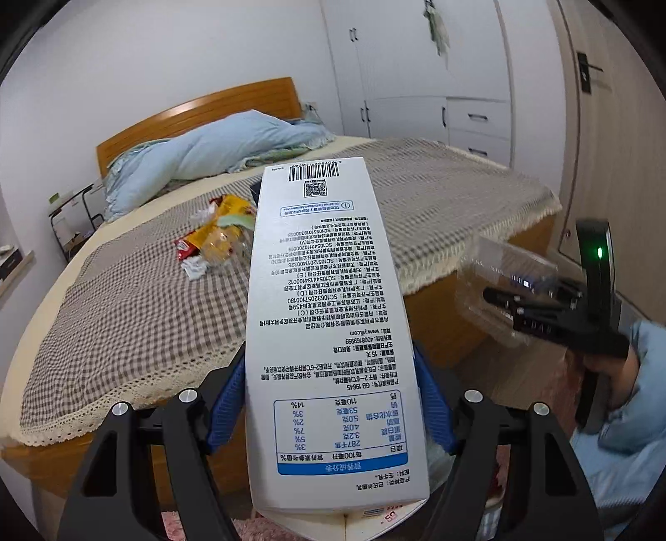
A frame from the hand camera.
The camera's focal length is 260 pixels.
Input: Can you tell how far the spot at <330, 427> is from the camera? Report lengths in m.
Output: 0.085 m.
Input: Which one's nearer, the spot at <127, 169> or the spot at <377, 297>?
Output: The spot at <377, 297>.
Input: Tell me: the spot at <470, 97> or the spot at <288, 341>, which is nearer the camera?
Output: The spot at <288, 341>.
